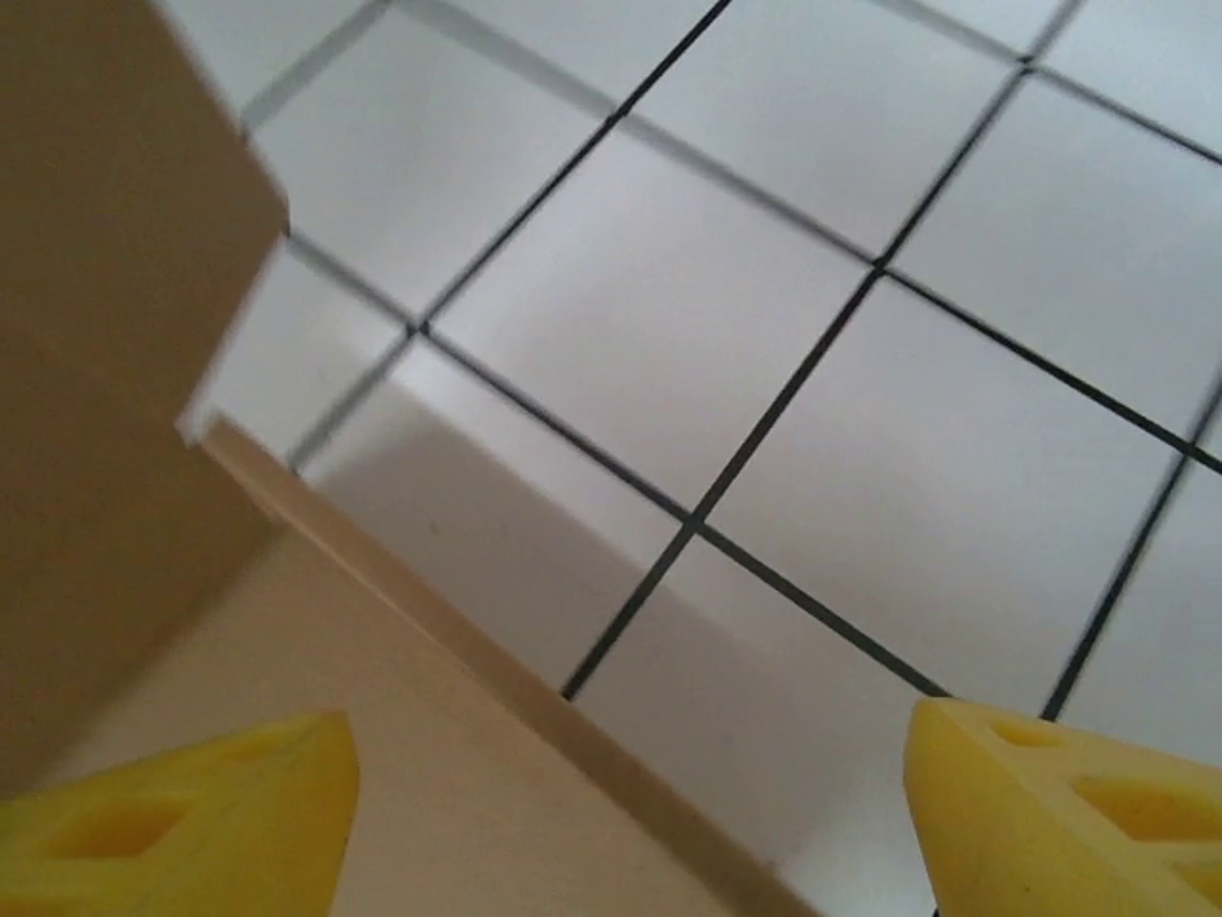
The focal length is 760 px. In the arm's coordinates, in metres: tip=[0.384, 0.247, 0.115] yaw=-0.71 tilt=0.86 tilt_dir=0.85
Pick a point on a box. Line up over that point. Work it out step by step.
Box: pixel (188, 597)
Where the gripper would land: (625, 763)
Offset right in the image: about -0.109 m
Offset up in the image: about 0.039 m
Image right, in the arm's axes = (cos(yaw), sin(yaw)) = (cos(-0.71), sin(-0.71)) = (0.758, -0.652)
Image up, in the arm's axes = (-sin(yaw), cos(yaw)) = (0.652, 0.758)
Move = offset right * image right + offset up * image up = -0.109 * (0.758, -0.652) + 0.039 * (0.652, 0.758) = (-0.057, 0.101) m
Target = tip + move = (0.384, 0.247) + (-0.057, 0.101) = (0.327, 0.348) m
Distance to move = sqrt((-0.057)^2 + 0.101^2) = 0.116 m
Lined up already (within 0.02 m)? 0.116 >= 0.02, so no
